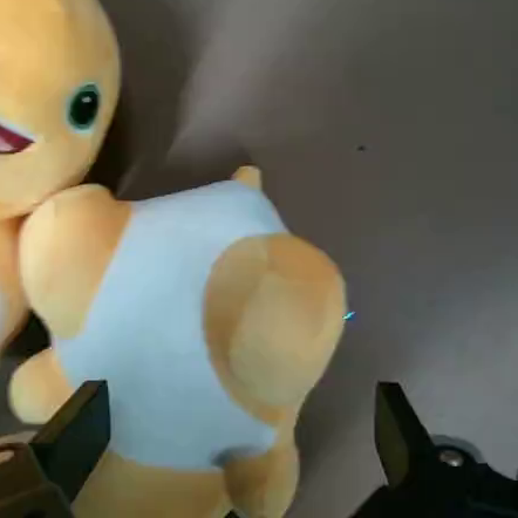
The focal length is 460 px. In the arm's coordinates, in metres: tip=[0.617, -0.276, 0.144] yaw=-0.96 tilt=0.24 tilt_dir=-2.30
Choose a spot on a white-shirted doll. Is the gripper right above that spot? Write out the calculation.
White-shirted doll: at (186, 332)
Where the gripper would land: (245, 367)
Error right in the image: about -0.024 m
Error up in the image: about 0.002 m
Image right, in the arm's axes = (cos(yaw), sin(yaw)) = (cos(-0.96), sin(-0.96)) = (0.574, -0.819)
Image up, in the arm's axes = (-sin(yaw), cos(yaw)) = (0.819, 0.574)
Move = error right * image right + error up * image up = -0.024 * (0.574, -0.819) + 0.002 * (0.819, 0.574) = (-0.012, 0.021) m
Target = tip + move = (0.617, -0.276) + (-0.012, 0.021) = (0.605, -0.255) m
Length of the move = sqrt((-0.012)^2 + 0.021^2) = 0.024 m
Lined up (within 0.02 m)? 0.024 >= 0.02, so no
